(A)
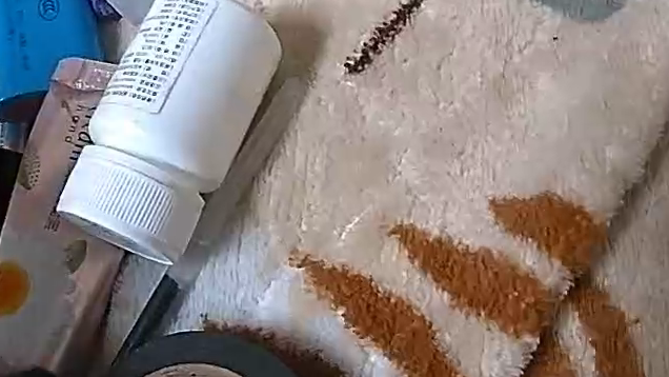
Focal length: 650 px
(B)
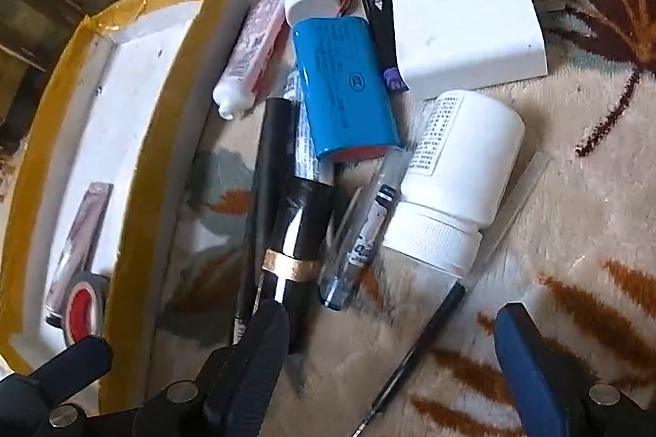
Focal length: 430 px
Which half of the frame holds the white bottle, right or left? right
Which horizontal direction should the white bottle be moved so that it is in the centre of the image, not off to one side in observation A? right
